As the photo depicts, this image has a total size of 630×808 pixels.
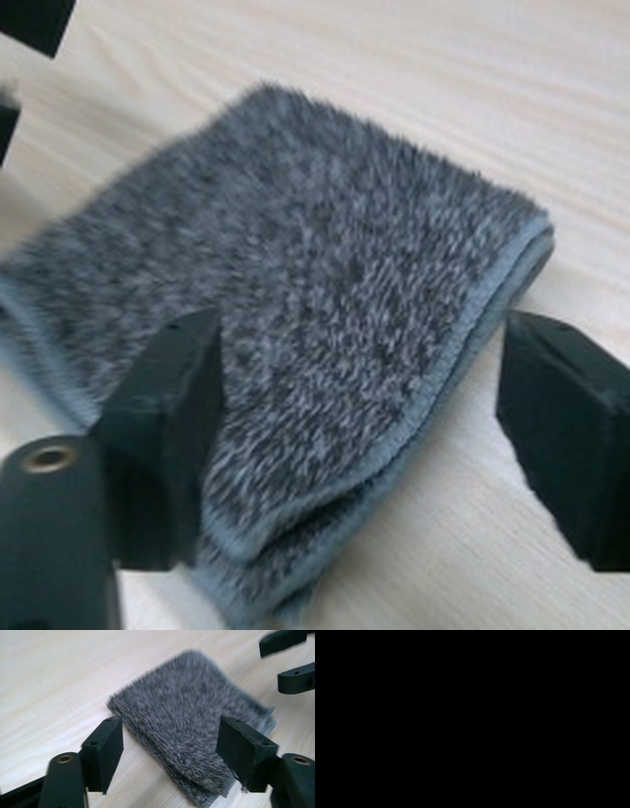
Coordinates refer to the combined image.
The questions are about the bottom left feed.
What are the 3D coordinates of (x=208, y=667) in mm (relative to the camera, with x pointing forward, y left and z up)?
(211, -66, 68)

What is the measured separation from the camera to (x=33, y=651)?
0.220m

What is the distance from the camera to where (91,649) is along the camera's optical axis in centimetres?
23.8

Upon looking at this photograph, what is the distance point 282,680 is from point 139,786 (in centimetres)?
15.7

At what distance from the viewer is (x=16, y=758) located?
5.88 inches

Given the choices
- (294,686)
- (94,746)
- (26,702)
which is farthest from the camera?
(26,702)

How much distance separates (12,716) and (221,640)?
331 millimetres

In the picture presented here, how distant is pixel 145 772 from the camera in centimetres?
15.8

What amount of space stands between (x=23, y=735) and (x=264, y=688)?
0.313 meters

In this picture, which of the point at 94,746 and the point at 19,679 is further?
the point at 19,679

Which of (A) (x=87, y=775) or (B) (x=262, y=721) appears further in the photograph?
(B) (x=262, y=721)

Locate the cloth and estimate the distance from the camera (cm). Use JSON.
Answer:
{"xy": [182, 714], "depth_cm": 18.1}

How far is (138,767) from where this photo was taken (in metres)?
0.159

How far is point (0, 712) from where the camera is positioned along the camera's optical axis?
0.557ft

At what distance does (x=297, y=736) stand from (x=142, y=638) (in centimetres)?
26.3

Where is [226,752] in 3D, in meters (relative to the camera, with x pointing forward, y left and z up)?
(0.091, -0.039, -0.019)

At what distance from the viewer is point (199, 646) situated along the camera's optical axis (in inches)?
10.82

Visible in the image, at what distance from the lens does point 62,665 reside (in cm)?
21.4
